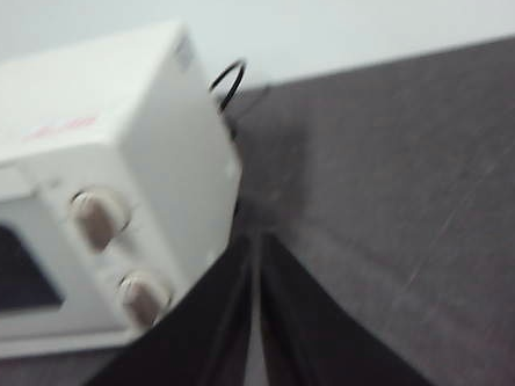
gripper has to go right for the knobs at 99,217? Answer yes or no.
No.
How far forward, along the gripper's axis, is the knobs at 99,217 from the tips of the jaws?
Looks like 17.1 cm.
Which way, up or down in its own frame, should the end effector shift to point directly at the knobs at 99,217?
Move down.
